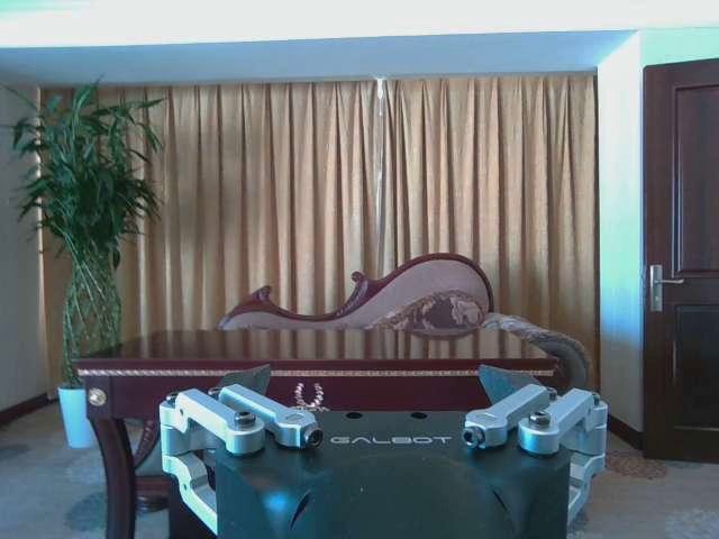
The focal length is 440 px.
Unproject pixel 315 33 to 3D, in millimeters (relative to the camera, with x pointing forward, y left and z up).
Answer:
(2398, 217, 1313)

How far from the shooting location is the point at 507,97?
10.511ft

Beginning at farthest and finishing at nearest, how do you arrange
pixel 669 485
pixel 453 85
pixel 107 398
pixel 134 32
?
pixel 453 85 > pixel 134 32 > pixel 669 485 > pixel 107 398

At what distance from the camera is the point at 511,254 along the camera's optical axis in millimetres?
3211

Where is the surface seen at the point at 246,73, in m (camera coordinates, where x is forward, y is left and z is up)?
(2.877, 0.711, 1.308)

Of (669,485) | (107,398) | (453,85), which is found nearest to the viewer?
(107,398)

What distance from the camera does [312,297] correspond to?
3.228 meters

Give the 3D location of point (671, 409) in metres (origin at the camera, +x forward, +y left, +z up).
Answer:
(2.229, -1.618, -0.703)

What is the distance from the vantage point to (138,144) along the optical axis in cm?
324.4

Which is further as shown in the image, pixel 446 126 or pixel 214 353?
pixel 446 126

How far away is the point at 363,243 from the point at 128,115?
171.6 centimetres

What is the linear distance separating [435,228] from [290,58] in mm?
1502

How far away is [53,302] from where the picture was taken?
3267mm

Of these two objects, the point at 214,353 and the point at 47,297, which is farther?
the point at 47,297

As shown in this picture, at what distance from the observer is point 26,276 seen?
10.201ft

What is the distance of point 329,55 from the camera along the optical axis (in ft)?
8.654

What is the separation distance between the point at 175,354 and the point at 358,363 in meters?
0.494

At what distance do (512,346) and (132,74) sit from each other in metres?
2.947

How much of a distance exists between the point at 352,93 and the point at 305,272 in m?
1.350

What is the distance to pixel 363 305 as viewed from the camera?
2686 millimetres

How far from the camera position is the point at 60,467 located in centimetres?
227.9

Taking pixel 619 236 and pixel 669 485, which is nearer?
pixel 669 485

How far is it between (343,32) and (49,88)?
2.241m
